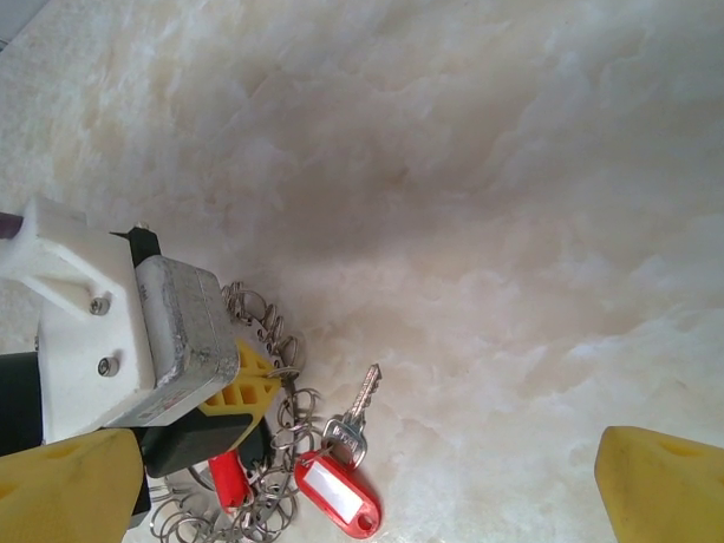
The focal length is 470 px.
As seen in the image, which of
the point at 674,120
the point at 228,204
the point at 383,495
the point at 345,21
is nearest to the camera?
the point at 674,120

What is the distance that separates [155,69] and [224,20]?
0.314ft

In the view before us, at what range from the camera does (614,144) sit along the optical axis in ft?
0.560

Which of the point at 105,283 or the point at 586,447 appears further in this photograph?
the point at 586,447

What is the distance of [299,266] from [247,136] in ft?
0.344

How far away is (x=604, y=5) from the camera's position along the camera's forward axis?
17.9cm

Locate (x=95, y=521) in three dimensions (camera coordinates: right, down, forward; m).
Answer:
(-0.046, 0.043, 0.079)

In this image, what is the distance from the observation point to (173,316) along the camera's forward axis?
0.129 meters

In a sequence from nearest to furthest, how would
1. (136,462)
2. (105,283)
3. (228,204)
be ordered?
(136,462) < (105,283) < (228,204)

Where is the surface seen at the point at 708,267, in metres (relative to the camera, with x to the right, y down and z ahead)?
(0.113, -0.001, 0.149)

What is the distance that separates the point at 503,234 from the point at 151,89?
1.124ft

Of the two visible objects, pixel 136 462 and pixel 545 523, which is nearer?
pixel 136 462

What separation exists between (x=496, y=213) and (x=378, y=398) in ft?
0.330

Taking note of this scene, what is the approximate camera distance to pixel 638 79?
168 millimetres

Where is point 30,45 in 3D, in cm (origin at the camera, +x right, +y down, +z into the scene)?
(-44.5, -30.3, 62.3)

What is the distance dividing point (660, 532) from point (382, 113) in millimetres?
210

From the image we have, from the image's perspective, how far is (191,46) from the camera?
0.365 metres

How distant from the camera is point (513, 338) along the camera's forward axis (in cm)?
18.4

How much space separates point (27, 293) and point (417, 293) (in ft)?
1.642

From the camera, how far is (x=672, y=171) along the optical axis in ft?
0.519

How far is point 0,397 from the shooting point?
158 millimetres

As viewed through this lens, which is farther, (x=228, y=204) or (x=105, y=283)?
(x=228, y=204)

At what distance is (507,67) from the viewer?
201 millimetres
